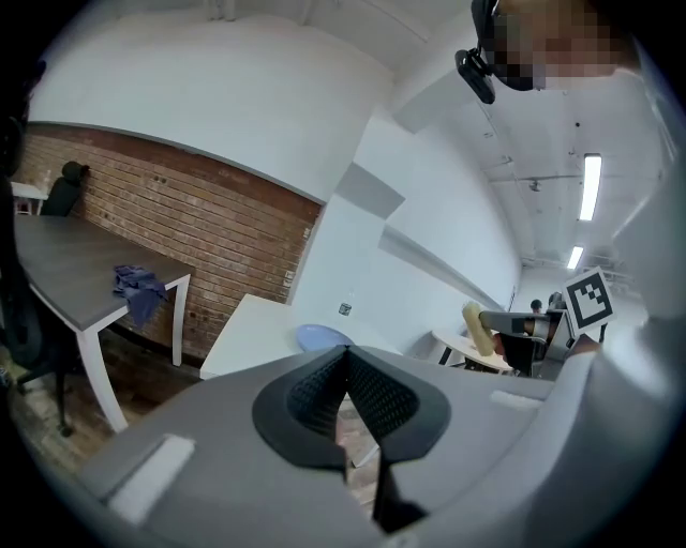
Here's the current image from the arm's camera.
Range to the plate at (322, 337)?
About 26.3 inches

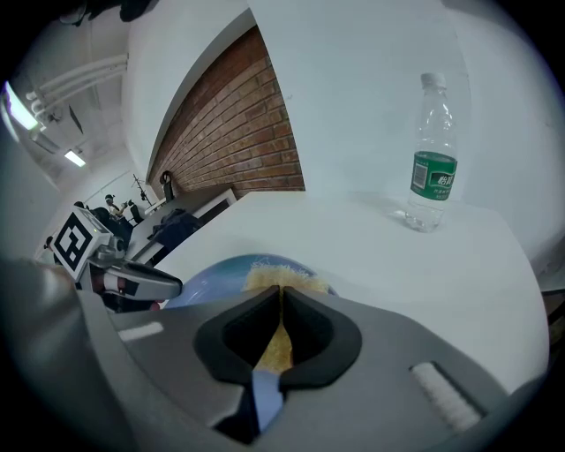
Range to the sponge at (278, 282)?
About 4.6 inches

